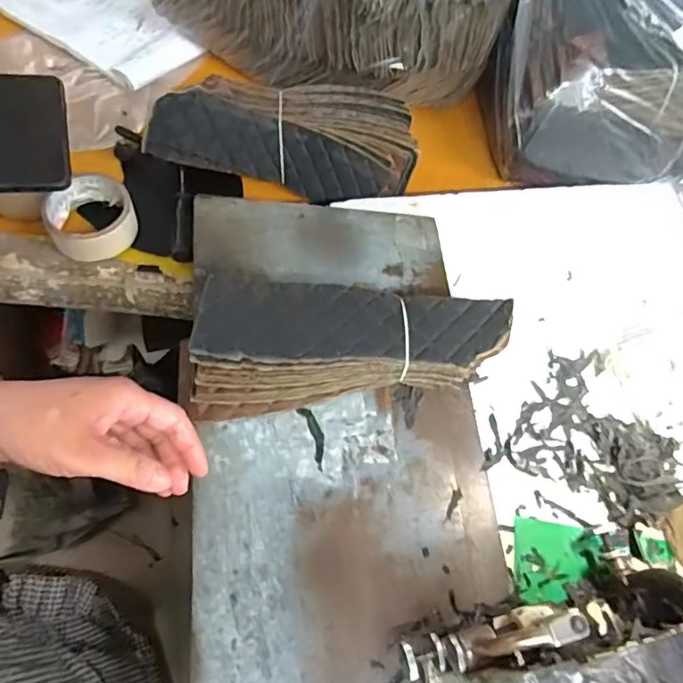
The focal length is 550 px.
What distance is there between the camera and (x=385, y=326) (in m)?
0.471

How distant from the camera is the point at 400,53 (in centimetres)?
64.0

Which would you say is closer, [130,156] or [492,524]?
[492,524]

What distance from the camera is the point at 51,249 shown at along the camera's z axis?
22.69 inches

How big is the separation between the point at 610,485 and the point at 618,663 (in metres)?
0.217

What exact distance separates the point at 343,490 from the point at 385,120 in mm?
420

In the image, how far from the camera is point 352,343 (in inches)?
17.96

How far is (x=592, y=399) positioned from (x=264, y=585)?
1.132ft

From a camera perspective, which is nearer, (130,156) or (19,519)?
(130,156)

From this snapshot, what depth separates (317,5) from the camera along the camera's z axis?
24.25 inches

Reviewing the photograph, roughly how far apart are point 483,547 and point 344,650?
0.139m

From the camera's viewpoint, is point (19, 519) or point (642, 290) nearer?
point (642, 290)

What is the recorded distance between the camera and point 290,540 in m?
0.438

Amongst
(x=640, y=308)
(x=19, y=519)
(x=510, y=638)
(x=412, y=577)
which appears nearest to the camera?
(x=510, y=638)

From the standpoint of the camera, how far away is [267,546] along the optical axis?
17.11 inches

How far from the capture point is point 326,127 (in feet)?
2.009

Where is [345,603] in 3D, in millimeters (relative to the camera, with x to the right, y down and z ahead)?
(3, 202, 426)

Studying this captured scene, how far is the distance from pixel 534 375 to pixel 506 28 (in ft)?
1.390

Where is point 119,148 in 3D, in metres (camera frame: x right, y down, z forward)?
(-0.252, -0.218, 0.624)

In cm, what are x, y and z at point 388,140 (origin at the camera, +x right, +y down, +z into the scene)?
(5.2, -22.4, 61.5)

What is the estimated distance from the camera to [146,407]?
345mm

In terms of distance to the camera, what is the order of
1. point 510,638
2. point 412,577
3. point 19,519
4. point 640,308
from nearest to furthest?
point 510,638 < point 412,577 < point 640,308 < point 19,519

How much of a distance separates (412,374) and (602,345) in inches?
8.49
